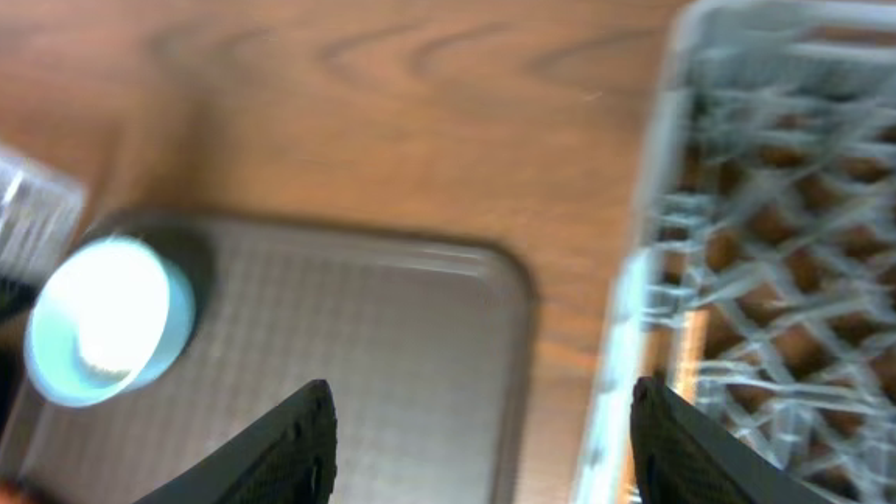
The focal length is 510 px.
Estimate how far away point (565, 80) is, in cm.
41.1
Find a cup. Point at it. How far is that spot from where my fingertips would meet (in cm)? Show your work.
Where the fingertips would meet: pixel (471, 421), depth ≈ 9.5 cm
Cup: pixel (112, 315), depth ≈ 42.1 cm
Forward = object depth - fingertip depth = 42.1 - 9.5 = 32.6 cm
Right of the fingertips ≈ -30.3 cm
Down from the fingertips ≈ 3.2 cm
Distance = √(forward² + right² + down²) = √(32.6² + (-30.3)² + 3.2²) = 44.6 cm
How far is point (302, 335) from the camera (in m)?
0.396
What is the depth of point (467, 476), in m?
0.347
